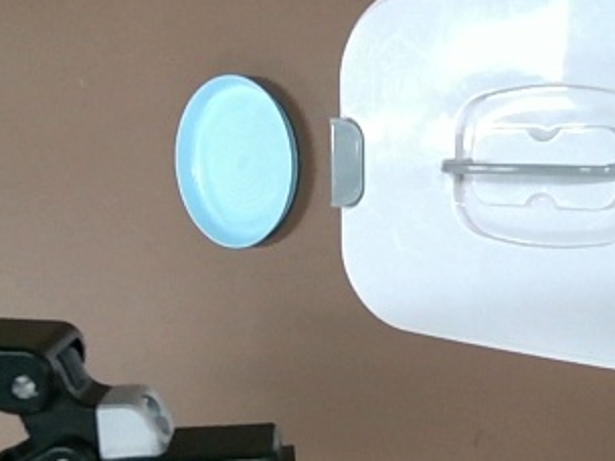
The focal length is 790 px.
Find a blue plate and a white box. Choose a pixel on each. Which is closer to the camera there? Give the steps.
Blue plate: at (237, 160), depth: about 84.1 cm
White box: at (603, 170), depth: about 45.6 cm
Compare the depths: 45.6 < 84.1
Closer: white box
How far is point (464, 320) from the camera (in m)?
0.533
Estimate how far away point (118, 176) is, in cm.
100.5
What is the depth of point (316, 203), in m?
0.801
